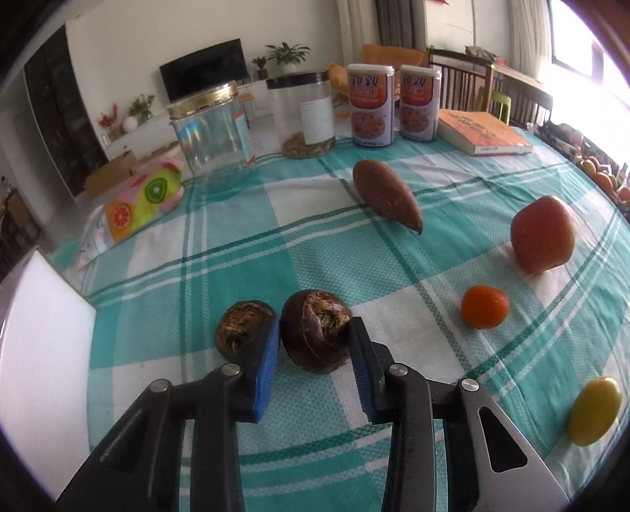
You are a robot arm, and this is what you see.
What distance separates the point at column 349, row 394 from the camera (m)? 0.123m
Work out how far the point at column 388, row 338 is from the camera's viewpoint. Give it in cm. 14.2cm
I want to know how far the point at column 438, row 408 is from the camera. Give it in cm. 6.4cm
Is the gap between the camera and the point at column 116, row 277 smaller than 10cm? no
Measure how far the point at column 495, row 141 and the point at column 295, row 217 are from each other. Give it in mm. 354mm
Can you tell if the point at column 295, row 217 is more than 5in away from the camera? yes
